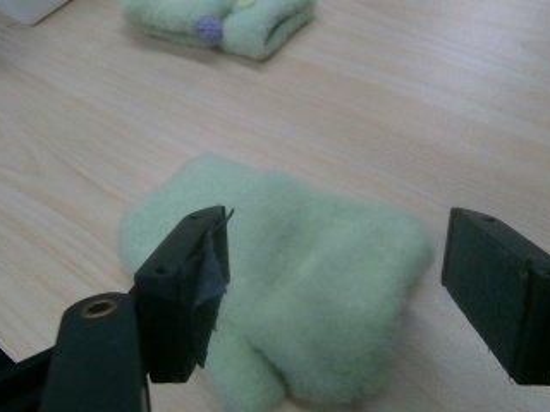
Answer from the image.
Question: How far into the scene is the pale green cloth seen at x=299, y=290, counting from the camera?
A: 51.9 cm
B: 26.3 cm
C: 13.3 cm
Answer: C

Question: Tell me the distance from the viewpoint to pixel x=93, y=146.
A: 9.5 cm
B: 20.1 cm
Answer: B

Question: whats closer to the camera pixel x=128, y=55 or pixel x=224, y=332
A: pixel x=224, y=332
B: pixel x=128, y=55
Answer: A

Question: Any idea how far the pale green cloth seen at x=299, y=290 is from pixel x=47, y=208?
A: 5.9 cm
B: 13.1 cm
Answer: B

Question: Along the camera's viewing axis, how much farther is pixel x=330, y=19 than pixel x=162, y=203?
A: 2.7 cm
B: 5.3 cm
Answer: B

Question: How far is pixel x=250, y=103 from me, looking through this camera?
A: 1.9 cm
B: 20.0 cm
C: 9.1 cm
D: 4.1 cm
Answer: B

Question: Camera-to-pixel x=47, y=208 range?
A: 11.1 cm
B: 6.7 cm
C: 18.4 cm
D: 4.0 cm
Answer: C

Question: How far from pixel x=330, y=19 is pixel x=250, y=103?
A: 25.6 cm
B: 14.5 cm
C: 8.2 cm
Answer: C

